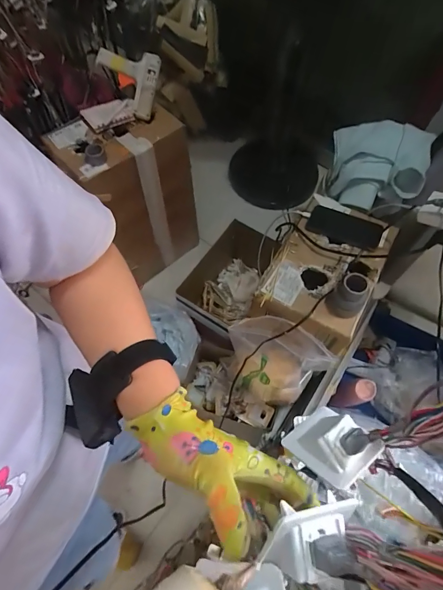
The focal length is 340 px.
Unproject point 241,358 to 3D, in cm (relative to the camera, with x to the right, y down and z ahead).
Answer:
(5.5, 16.8, 92.8)

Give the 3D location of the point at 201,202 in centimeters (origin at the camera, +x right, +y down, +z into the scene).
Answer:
(-9.8, -46.5, 169.9)

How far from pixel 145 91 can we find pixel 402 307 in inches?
37.35

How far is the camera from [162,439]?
0.28m

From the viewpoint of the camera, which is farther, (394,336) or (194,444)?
(394,336)

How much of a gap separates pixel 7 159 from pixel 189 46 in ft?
5.21

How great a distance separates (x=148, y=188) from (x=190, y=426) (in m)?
0.92

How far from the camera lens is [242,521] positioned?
0.803 feet

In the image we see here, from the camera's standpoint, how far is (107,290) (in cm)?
32.6

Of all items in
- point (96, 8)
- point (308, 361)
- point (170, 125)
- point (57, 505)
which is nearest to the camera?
point (57, 505)

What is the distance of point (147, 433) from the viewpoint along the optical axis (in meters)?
0.29

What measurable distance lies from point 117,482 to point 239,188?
1.26 m

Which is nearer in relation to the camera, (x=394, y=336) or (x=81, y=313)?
(x=81, y=313)

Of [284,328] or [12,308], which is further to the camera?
[284,328]

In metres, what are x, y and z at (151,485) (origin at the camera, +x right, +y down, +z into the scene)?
(-0.213, 0.577, 1.076)

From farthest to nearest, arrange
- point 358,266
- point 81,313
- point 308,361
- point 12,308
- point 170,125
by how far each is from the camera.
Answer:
point 170,125 → point 358,266 → point 308,361 → point 81,313 → point 12,308

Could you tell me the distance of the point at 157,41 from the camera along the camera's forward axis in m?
1.44

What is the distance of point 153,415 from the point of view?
28.4cm

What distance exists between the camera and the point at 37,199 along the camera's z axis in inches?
9.14

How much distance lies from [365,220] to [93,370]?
711 mm

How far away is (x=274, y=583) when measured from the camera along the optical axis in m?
0.23

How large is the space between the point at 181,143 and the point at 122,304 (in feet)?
2.87

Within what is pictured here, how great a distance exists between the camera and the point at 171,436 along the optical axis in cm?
27.3
